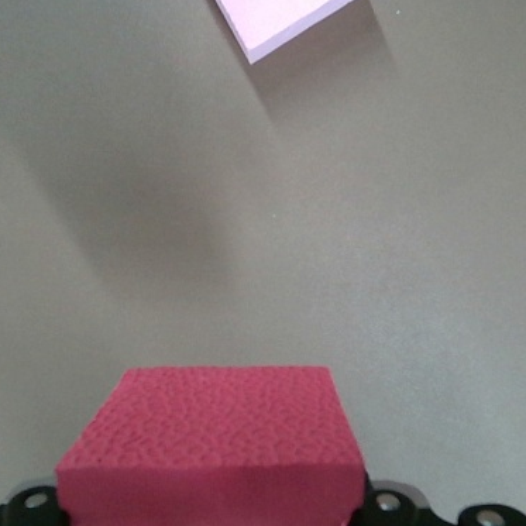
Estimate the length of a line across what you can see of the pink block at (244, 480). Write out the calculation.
True span ≈ 6.1 cm
Edge pixels: (58, 480), (363, 480)
Apparent span = 363 − 58 = 305 px
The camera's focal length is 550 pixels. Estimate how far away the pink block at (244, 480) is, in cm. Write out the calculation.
Distance from the camera = focal length × true span ÷ apparent span = 550 × 6.1 ÷ 305 = 11.0 cm
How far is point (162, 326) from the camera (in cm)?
28.8
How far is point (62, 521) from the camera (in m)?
0.107
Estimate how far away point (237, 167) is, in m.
0.267
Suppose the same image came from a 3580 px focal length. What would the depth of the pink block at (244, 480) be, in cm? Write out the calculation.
Distance from the camera = focal length × true span ÷ apparent span = 3580 × 6.1 ÷ 305 = 71.6 cm
